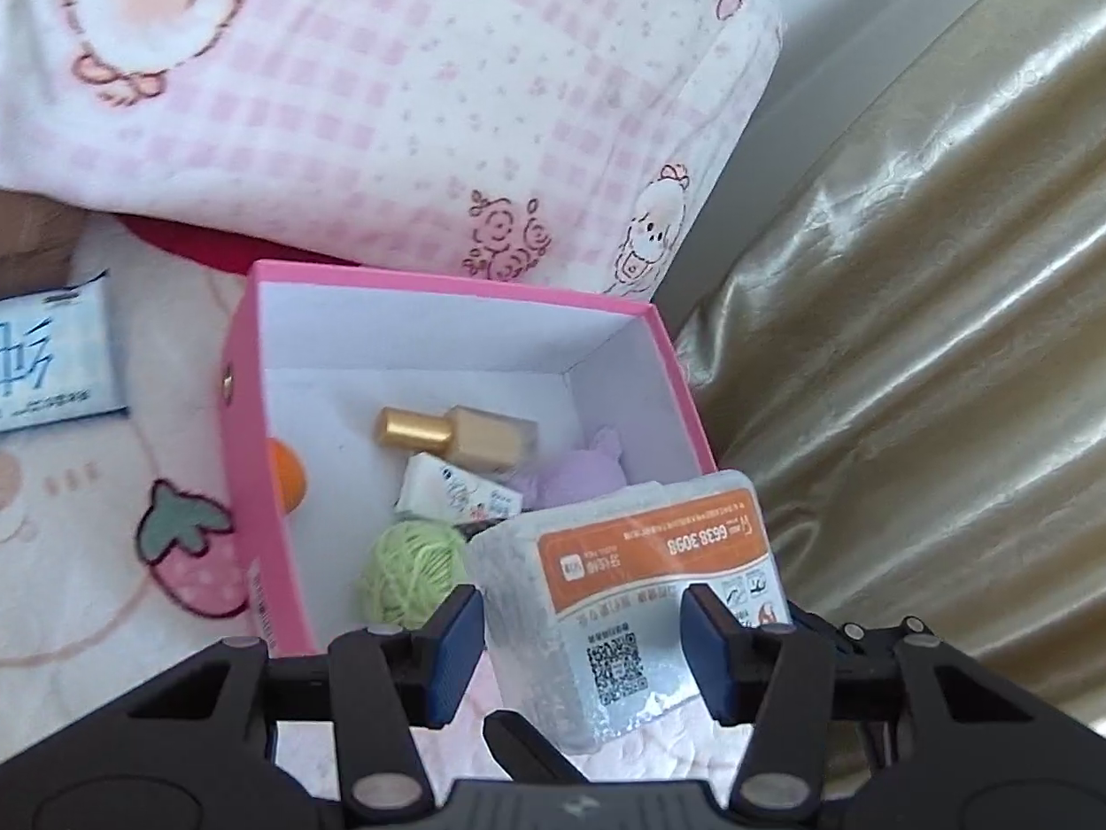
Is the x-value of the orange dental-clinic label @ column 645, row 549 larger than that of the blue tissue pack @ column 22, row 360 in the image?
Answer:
yes
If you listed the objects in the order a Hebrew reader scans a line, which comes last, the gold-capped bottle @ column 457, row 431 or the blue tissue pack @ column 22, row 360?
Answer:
the blue tissue pack
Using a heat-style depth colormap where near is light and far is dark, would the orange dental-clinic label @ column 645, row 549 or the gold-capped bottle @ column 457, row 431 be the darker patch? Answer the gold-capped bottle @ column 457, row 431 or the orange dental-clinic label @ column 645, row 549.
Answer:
the gold-capped bottle
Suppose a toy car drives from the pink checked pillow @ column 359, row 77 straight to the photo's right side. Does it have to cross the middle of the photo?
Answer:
yes
